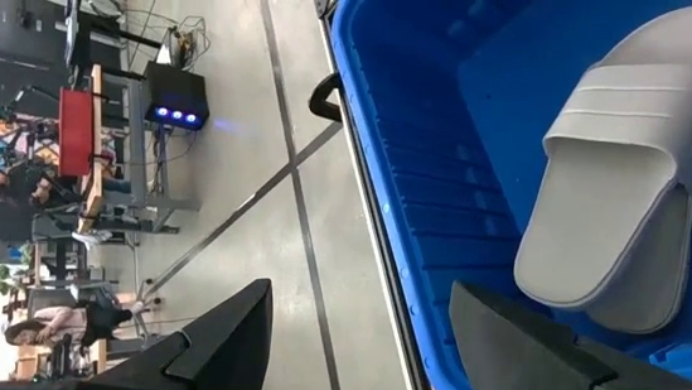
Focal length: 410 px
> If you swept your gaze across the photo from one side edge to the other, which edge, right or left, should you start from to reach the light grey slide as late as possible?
left
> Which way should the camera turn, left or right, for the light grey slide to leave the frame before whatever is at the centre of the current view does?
left
